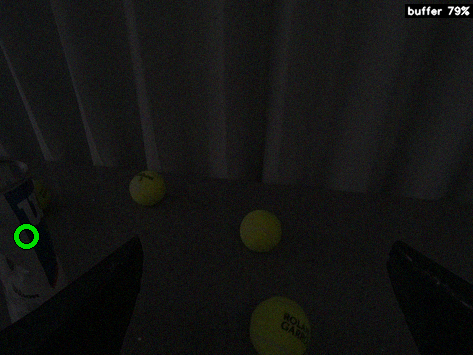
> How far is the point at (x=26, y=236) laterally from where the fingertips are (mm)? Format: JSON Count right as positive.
{"right_mm": -195}
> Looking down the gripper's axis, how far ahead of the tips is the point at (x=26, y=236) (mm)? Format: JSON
{"answer_mm": 123}
